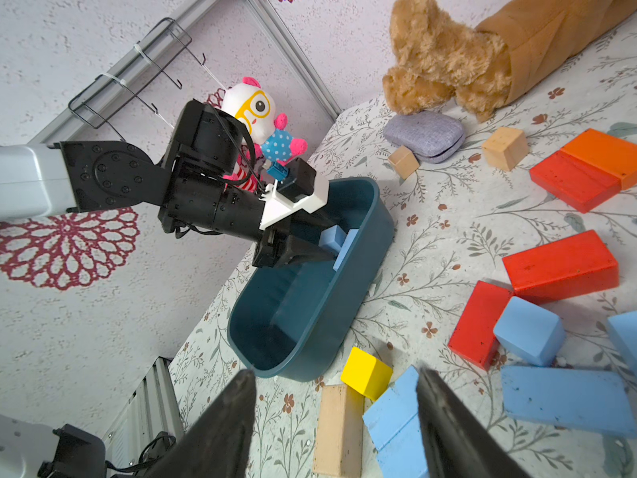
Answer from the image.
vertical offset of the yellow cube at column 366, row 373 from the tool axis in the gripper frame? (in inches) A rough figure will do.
5 inches down
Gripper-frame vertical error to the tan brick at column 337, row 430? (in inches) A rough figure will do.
6 inches down
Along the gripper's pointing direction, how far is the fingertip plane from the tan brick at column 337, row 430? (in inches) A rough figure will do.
3 inches
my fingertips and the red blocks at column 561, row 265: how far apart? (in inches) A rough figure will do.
7 inches
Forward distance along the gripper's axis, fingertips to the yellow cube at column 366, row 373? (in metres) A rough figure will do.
0.09 metres
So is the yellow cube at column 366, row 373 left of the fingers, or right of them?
right
